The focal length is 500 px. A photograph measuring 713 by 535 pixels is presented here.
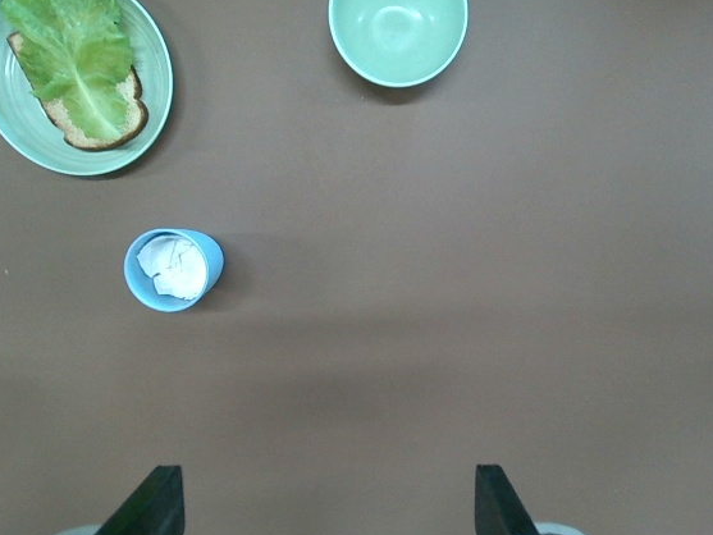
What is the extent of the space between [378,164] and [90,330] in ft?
1.271

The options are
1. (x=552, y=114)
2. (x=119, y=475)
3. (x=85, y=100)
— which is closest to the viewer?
(x=85, y=100)

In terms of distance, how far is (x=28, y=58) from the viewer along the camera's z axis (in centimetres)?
51.6

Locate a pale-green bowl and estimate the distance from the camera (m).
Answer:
[398,26], 0.530 m

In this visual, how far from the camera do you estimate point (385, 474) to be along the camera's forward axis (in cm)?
60.8

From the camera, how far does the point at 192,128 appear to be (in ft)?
1.813

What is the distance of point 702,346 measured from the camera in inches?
23.24

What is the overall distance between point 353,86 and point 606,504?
0.602 meters

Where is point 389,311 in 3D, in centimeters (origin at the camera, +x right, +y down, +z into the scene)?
(3.9, 5.2, 58.1)

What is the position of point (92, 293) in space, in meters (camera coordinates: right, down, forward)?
(-0.306, 0.031, 0.575)

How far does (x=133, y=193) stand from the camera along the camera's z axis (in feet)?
1.841

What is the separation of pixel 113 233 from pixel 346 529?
18.09 inches

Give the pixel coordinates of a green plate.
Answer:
[10,108]

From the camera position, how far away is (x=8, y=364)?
23.03 inches

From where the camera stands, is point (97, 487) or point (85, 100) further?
point (97, 487)

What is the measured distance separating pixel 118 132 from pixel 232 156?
0.115 metres

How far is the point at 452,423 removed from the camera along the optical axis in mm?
600

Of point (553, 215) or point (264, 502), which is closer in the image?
point (553, 215)

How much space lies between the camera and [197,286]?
1.676 feet
